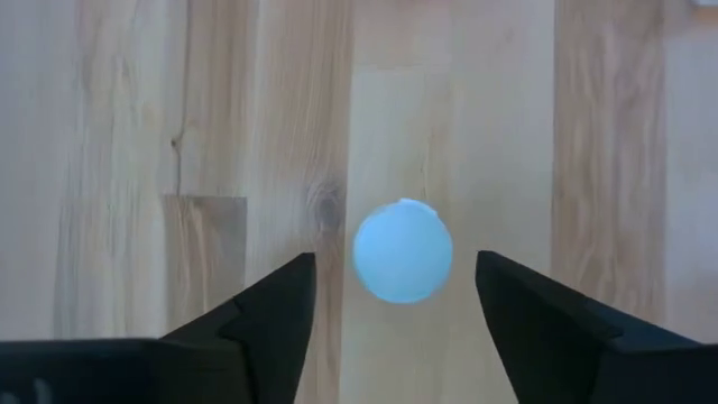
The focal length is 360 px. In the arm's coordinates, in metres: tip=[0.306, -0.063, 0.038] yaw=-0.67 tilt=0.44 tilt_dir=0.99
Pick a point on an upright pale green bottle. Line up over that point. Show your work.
Upright pale green bottle: at (403, 251)
Spot straight below the gripper: (396, 268)
Gap right in the image ≈ 0.001 m
Gap up in the image ≈ 0.006 m
Image right, in the arm's axes = (cos(yaw), sin(yaw)) = (cos(-0.67), sin(-0.67)) = (0.784, -0.621)
Image up, in the arm's axes = (-sin(yaw), cos(yaw)) = (0.621, 0.784)
Move = gap right × image right + gap up × image up = 0.001 × (0.784, -0.621) + 0.006 × (0.621, 0.784) = (0.005, 0.004) m
Goal = tip + move = (0.306, -0.063) + (0.005, 0.004) = (0.311, -0.059) m
Length of the move = √(0.005² + 0.004²) = 0.006 m
Already lined up (within 0.02 m)? 0.006 < 0.02, so yes
